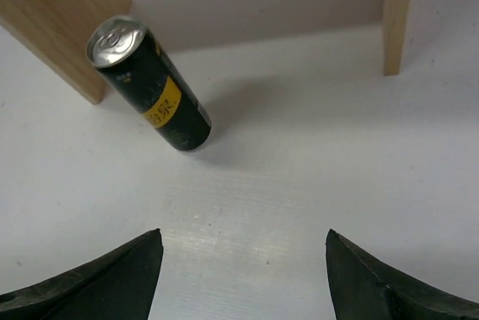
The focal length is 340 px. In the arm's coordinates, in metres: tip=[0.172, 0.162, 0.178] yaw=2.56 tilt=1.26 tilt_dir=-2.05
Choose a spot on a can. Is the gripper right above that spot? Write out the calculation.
Can: at (122, 51)
Going straight down, the gripper lands at: (306, 287)
Offset right in the picture ≈ -0.115 m
Offset up in the picture ≈ 0.170 m
Picture right, in the arm's axes = (cos(yaw), sin(yaw)) = (cos(2.56), sin(2.56)) = (-0.836, 0.549)
Picture up, in the arm's axes = (-sin(yaw), cos(yaw)) = (-0.549, -0.836)
Move = offset right × picture right + offset up × picture up = -0.115 × (-0.836, 0.549) + 0.170 × (-0.549, -0.836) = (0.003, -0.205) m
New position = tip + move = (0.172, 0.162) + (0.003, -0.205) = (0.175, -0.043) m
Length of the move = √(0.003² + (-0.205)²) = 0.205 m
Lined up (within 0.02 m)? 0.205 ≥ 0.02, so no
